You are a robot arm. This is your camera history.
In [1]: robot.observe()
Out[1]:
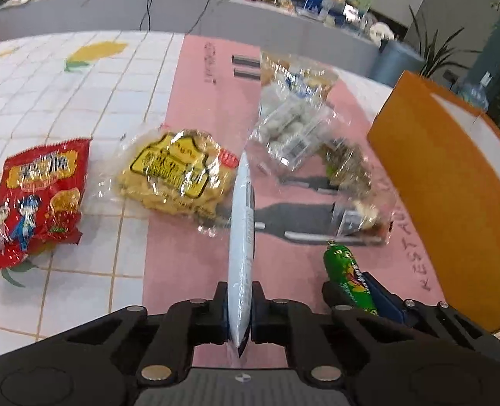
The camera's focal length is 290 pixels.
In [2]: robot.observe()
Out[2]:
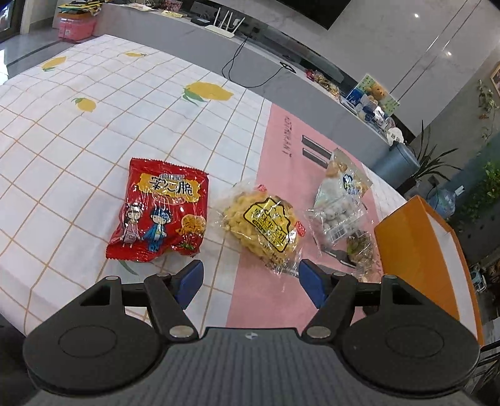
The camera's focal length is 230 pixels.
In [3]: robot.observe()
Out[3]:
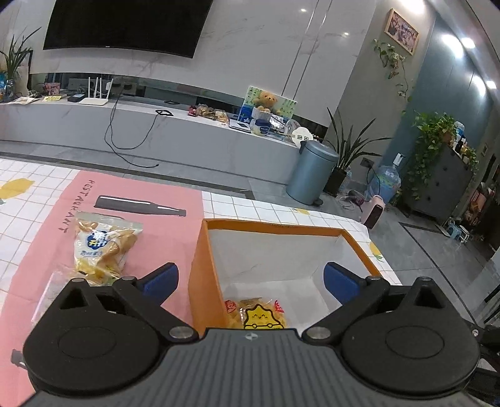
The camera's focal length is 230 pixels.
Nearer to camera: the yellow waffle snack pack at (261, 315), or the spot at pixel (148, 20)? The yellow waffle snack pack at (261, 315).
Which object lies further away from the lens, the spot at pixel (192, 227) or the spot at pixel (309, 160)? The spot at pixel (309, 160).
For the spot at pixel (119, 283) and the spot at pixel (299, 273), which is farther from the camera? The spot at pixel (299, 273).
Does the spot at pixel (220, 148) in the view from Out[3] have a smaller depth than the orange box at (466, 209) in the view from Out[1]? No.
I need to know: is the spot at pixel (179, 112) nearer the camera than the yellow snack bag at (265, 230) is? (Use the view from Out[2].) No.
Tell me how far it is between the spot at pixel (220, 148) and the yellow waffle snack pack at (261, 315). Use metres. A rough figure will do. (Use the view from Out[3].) ~1.28 meters.
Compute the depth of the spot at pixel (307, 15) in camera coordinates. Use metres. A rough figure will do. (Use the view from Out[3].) ~1.17 meters.
